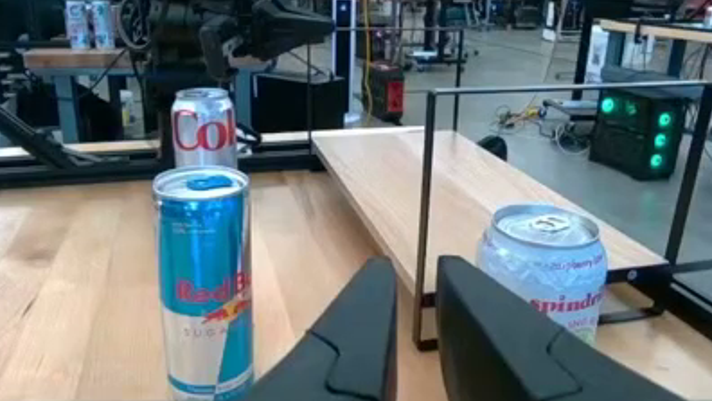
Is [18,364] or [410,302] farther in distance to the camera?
[410,302]

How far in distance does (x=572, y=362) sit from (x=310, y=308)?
1.292 ft

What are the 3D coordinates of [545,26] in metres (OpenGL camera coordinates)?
(1.526, 1.404, -4.697)

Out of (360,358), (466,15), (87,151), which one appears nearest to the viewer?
(360,358)

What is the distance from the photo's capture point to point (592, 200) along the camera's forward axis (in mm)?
3008

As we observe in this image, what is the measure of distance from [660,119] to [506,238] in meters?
3.294

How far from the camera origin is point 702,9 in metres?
3.364

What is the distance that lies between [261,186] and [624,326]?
432 mm

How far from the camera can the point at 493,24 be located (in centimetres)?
475.3

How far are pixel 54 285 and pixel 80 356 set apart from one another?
114mm

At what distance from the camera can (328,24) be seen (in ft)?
1.912

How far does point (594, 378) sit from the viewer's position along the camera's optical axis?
2.53 inches

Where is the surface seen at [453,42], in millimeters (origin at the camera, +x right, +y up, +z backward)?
(771, 1248, -4609)

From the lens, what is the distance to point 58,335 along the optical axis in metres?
0.413

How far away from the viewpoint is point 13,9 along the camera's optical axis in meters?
1.955

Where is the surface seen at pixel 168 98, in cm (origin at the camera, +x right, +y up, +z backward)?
(-21.7, 11.9, -67.5)

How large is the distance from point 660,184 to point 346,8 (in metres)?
2.217

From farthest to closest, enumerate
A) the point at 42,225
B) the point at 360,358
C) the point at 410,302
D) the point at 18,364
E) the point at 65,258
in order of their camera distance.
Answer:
the point at 42,225, the point at 65,258, the point at 410,302, the point at 18,364, the point at 360,358

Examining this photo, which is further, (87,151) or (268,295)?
(87,151)

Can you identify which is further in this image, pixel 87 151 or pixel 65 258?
pixel 87 151

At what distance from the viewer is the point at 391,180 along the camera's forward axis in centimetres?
60.3

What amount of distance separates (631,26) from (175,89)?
342.3 cm

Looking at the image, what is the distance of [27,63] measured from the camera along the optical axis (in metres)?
1.856
